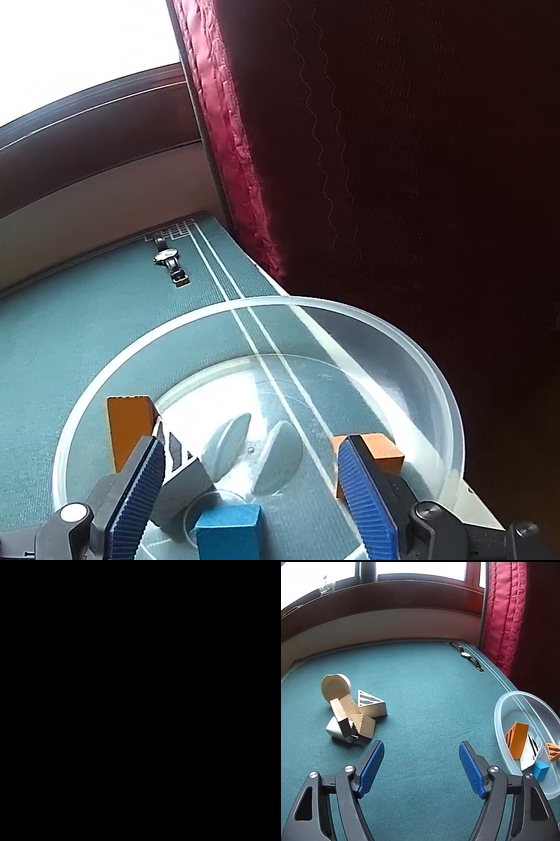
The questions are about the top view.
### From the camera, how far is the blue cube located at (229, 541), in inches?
5.0 inches

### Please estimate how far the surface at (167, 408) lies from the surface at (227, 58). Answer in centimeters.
32.5 centimeters

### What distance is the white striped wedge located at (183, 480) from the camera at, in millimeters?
152 millimeters

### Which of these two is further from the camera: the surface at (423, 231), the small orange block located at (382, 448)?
The surface at (423, 231)

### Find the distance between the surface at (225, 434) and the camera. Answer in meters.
0.203 meters

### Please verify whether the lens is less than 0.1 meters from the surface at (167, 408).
No

